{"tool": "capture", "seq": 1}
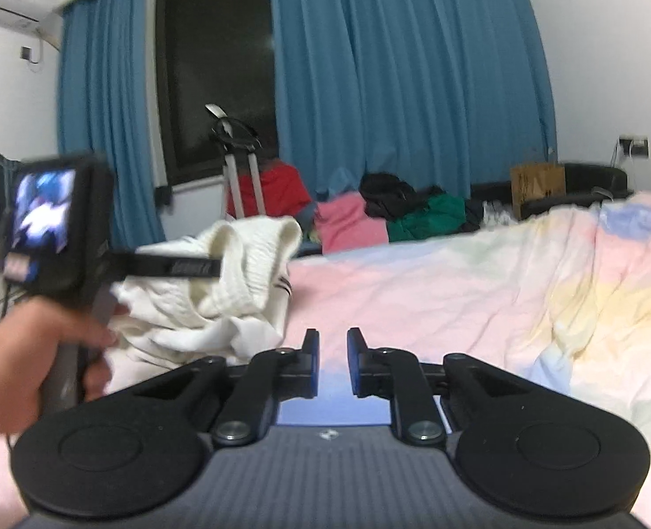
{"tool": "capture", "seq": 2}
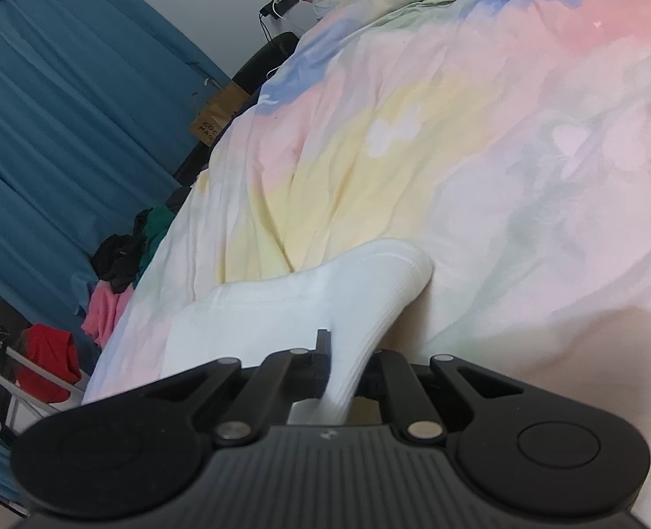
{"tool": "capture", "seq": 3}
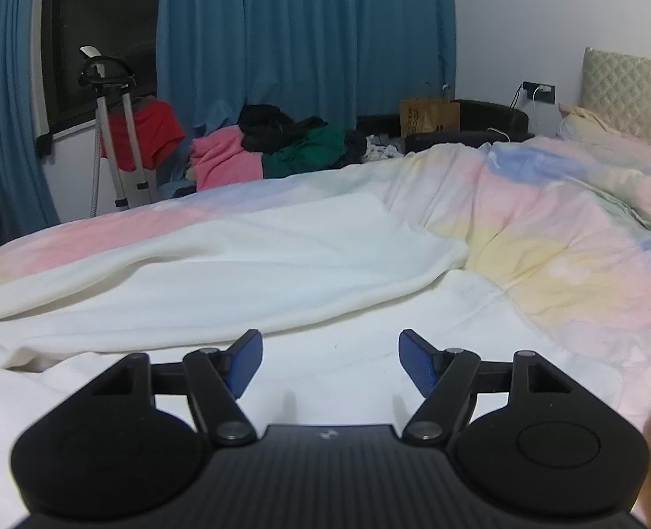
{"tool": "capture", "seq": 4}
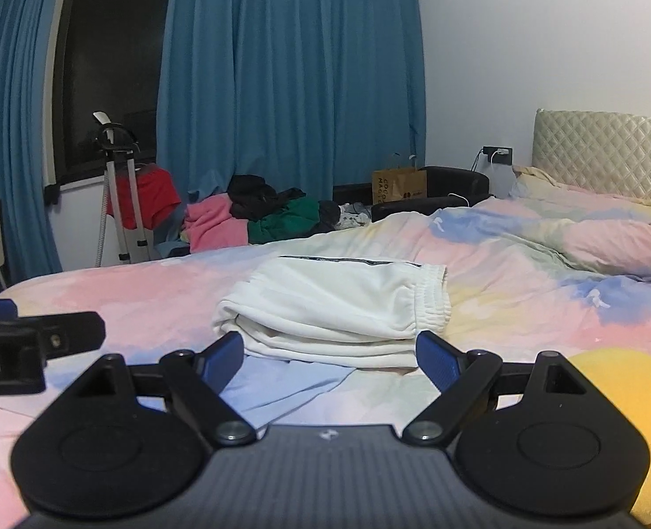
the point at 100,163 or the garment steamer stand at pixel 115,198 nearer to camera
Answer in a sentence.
Depth-wise, of the point at 100,163 and the garment steamer stand at pixel 115,198, the nearer is the garment steamer stand at pixel 115,198.

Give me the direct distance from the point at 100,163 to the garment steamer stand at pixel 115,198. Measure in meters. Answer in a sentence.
Between the point at 100,163 and the garment steamer stand at pixel 115,198, the distance is 0.71 m.

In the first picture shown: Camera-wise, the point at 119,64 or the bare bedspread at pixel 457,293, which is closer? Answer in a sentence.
Looking at the point at 119,64 and the bare bedspread at pixel 457,293, the camera sits closer to the bare bedspread at pixel 457,293.

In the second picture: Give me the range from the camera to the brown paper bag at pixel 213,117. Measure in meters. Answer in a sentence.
Seen from the camera, the brown paper bag at pixel 213,117 lies at a depth of 1.26 m.

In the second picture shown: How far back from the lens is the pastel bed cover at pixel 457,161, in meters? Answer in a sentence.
Relative to the camera, the pastel bed cover at pixel 457,161 sits at a depth of 0.20 m.

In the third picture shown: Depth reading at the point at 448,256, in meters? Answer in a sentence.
The image puts the point at 448,256 at a depth of 0.38 m.

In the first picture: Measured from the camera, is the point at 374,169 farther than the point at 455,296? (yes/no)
Yes

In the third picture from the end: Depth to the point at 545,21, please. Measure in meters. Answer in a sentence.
The camera is separated from the point at 545,21 by 0.19 m.

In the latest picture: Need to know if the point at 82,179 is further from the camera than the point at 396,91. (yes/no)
No

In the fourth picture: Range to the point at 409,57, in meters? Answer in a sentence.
The camera is separated from the point at 409,57 by 1.75 m.

